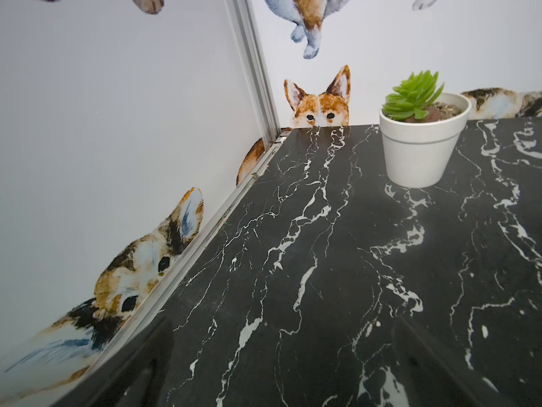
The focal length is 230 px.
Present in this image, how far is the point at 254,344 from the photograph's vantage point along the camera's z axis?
0.21 meters

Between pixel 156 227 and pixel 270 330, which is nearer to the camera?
pixel 270 330

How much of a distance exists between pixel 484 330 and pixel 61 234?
0.39 m

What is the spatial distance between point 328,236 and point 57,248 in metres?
0.29

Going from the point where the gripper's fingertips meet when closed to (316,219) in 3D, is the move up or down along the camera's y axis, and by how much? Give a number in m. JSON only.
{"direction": "up", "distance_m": 0.029}

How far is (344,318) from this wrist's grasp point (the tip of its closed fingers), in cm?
12.7

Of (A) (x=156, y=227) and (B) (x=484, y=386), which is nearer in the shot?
(B) (x=484, y=386)

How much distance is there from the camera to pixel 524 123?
0.31 meters

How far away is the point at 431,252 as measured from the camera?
8.52 inches

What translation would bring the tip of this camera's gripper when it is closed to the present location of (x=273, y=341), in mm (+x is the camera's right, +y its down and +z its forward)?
(-3, 65, 107)

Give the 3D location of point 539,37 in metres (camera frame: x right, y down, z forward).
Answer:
(0.377, -0.218, 0.291)

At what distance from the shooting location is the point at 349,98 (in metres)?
0.45

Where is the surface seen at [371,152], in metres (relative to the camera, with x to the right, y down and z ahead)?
(0.169, -0.080, 0.370)

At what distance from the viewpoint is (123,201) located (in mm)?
301

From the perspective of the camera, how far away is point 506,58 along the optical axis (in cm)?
31.7

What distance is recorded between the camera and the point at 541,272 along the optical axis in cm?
17.6

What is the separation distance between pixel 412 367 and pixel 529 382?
13.4cm

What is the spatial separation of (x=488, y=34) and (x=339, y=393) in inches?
18.84

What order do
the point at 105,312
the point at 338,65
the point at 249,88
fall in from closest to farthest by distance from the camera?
the point at 105,312
the point at 338,65
the point at 249,88

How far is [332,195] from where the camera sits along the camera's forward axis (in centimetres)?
32.1

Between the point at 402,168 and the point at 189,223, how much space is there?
331 mm

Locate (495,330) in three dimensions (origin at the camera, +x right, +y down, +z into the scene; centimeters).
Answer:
(16.7, 8.8, 16.1)

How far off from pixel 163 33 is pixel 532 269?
1.568 ft

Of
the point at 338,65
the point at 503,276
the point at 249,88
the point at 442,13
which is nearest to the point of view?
the point at 503,276

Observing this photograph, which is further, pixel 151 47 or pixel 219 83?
pixel 219 83

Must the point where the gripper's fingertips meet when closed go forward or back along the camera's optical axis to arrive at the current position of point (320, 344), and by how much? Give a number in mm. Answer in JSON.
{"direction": "forward", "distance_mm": 94}

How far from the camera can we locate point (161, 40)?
31.7 centimetres
